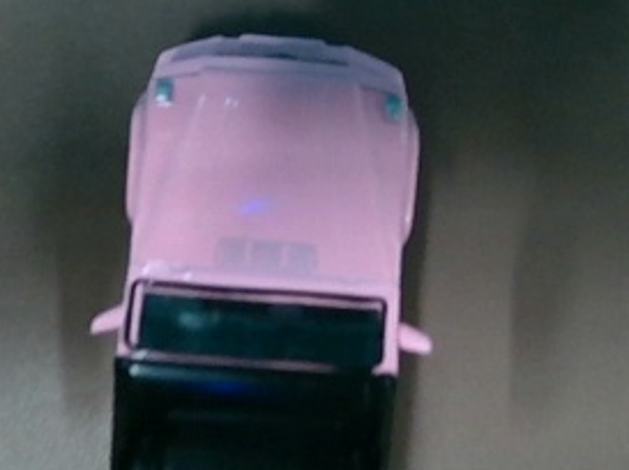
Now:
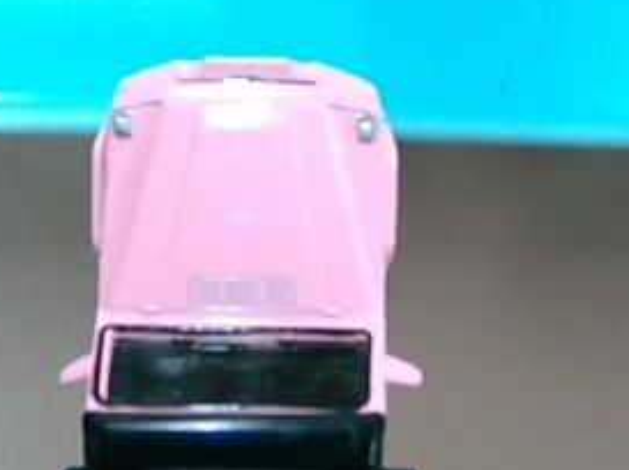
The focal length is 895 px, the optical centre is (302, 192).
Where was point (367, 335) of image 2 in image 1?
moved
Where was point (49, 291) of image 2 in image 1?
out of view
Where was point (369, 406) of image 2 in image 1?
moved
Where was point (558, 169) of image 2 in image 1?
out of view
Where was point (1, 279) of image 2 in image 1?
out of view
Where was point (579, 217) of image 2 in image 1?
out of view
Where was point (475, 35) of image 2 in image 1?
out of view
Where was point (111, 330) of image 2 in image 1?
moved
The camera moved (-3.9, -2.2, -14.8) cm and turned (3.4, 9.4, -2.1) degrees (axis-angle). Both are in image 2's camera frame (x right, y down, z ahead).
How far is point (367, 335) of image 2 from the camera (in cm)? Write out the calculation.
Match in image 1: it moved, so can't triangulate
Estimated depth ≈ 14.6 cm
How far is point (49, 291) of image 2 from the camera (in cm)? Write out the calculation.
Match in image 1: out of view, so can't triangulate
Estimated depth ≈ 31.0 cm
